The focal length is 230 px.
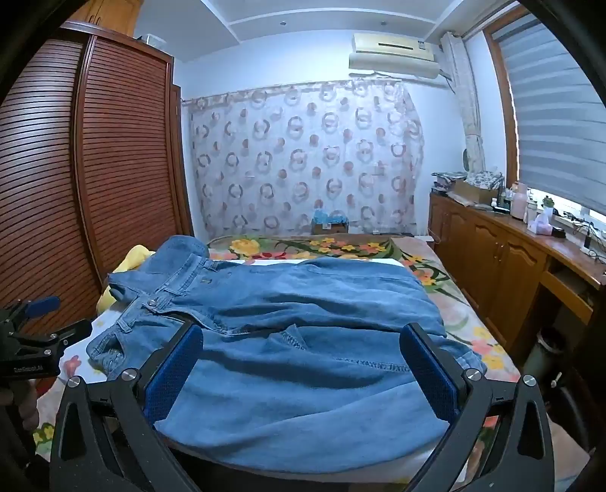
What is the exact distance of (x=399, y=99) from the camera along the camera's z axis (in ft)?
5.58

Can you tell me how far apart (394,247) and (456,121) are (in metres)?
1.59

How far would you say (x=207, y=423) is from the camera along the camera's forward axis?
0.23 meters

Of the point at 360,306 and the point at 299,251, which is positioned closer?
the point at 360,306

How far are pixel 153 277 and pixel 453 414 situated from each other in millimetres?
648

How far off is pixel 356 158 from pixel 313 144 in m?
0.42

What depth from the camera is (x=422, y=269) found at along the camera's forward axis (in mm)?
1108

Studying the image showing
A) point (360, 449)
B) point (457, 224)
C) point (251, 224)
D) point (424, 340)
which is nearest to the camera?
point (424, 340)

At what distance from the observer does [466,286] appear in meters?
1.40

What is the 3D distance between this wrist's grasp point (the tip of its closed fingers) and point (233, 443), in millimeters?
200

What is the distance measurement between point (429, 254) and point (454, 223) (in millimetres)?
573

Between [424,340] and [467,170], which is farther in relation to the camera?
[467,170]

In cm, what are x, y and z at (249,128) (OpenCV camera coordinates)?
(-48.8, -133.0, 207.4)

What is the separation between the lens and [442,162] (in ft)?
6.04

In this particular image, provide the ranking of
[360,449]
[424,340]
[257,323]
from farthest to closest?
[257,323] → [360,449] → [424,340]

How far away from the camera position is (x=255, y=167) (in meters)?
2.22

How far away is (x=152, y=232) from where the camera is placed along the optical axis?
1.27m

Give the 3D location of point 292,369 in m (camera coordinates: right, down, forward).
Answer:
(-0.008, 0.156, 0.315)

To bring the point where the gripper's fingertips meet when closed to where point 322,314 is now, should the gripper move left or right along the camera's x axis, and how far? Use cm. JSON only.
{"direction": "right", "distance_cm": 4.4}

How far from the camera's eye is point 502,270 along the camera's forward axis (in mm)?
984

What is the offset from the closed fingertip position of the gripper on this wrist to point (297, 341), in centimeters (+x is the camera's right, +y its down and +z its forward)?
(-0.2, 9.4, 24.1)

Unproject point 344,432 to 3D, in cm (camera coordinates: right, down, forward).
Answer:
(5.3, 19.6, 21.7)

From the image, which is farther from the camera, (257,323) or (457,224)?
(457,224)

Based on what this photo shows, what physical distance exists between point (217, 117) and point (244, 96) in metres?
0.35

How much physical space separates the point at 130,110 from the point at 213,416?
5.087ft

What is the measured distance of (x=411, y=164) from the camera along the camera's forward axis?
1.91 m

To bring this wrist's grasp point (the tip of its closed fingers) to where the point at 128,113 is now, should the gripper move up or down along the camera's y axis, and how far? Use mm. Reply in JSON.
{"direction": "up", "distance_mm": 900}
